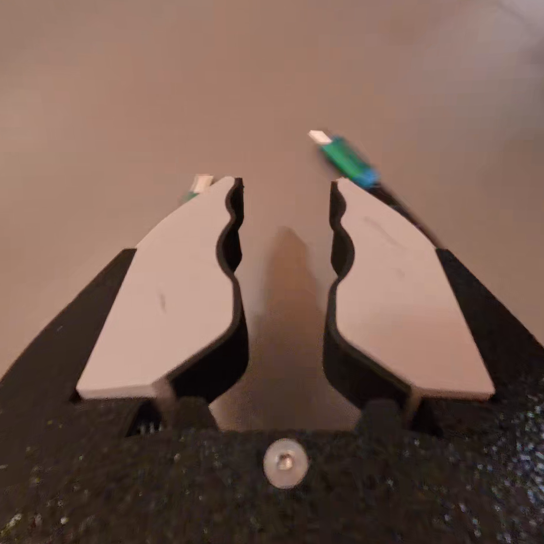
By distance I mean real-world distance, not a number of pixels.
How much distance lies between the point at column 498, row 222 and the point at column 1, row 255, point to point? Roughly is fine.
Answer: 261 millimeters
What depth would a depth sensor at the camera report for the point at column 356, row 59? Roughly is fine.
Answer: 205 millimeters
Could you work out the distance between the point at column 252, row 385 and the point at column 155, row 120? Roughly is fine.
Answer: 155 millimeters
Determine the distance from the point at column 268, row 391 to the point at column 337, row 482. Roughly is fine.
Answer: 131 millimeters
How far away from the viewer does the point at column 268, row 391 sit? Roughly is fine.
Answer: 180 millimeters
